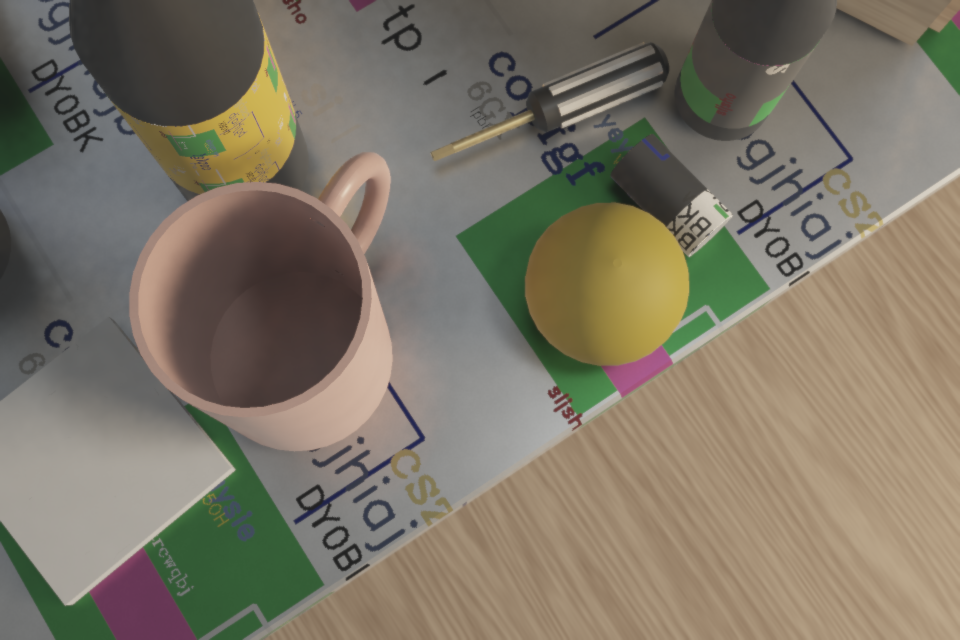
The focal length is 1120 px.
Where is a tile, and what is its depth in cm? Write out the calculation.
Pixel: (98, 461)
Endpoints: (24, 382), (151, 538)
Apparent span = √((151 − 24)² + (538 − 382)²) = 201 px
Real span ≈ 8.6 cm
Distance from the camera = focal length × real span ÷ apparent span = 1120 × 8.6 ÷ 201 = 47.9 cm
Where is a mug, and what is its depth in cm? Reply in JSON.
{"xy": [269, 307], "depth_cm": 48.3}
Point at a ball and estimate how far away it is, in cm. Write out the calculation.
Pixel: (607, 284)
Endpoints: (525, 284), (688, 284)
Apparent span = 688 − 525 = 163 px
Real span ≈ 6.4 cm
Distance from the camera = focal length × real span ÷ apparent span = 1120 × 6.4 ÷ 163 = 44.0 cm
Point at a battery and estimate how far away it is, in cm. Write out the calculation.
Pixel: (670, 194)
Endpoints: (628, 151), (711, 236)
Apparent span = √((711 − 628)² + (236 − 151)²) = 119 px
Real span ≈ 5.1 cm
Distance from the camera = focal length × real span ÷ apparent span = 1120 × 5.1 ÷ 119 = 48.0 cm
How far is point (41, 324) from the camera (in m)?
0.484
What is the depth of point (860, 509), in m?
1.366
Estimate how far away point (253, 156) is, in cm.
42.9
